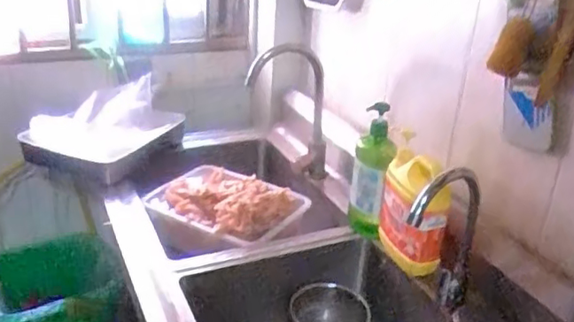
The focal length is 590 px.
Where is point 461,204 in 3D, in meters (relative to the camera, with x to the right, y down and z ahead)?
(0.289, 0.073, 0.982)

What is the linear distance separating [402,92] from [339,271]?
1.404 ft

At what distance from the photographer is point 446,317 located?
3.357 ft

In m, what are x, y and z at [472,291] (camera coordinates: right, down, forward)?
(0.315, 0.222, 1.004)

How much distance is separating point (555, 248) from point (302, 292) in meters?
0.507

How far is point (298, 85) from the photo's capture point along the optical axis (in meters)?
1.771

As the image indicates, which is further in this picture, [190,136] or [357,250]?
[190,136]

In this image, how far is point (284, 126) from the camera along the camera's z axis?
1625 millimetres

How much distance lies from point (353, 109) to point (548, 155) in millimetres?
774

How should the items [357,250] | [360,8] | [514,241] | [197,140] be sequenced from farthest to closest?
[197,140]
[360,8]
[357,250]
[514,241]

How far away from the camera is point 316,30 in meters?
1.559

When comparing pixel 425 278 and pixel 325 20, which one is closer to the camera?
pixel 425 278

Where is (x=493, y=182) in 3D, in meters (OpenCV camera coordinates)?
(0.364, 0.038, 1.041)

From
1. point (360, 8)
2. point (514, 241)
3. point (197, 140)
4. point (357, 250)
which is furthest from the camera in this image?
point (197, 140)

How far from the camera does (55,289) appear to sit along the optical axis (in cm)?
150.3

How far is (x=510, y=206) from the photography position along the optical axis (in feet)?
3.277

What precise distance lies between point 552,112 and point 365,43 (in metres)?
0.662

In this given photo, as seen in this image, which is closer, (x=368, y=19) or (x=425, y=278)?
(x=425, y=278)

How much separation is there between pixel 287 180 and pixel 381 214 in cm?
38.1

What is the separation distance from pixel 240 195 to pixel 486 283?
1.747ft

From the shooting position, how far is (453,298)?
3.341 ft

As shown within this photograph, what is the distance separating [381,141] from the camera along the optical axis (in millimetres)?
1151

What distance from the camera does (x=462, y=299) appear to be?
39.88 inches
